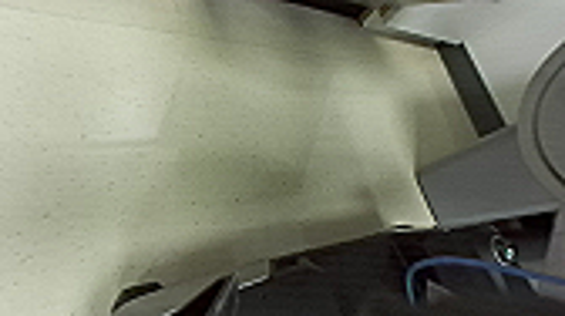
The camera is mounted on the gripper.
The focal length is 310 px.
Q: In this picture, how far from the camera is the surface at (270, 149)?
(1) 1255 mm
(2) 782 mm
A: (2)
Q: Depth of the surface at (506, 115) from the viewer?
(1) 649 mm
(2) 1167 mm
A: (2)
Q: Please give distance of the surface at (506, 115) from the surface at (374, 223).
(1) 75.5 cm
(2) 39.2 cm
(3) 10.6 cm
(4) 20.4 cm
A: (1)
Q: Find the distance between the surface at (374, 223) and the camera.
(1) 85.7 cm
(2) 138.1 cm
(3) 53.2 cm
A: (1)
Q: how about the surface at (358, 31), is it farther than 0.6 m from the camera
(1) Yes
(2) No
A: (1)
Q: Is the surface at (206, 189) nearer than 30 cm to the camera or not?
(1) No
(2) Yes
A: (1)
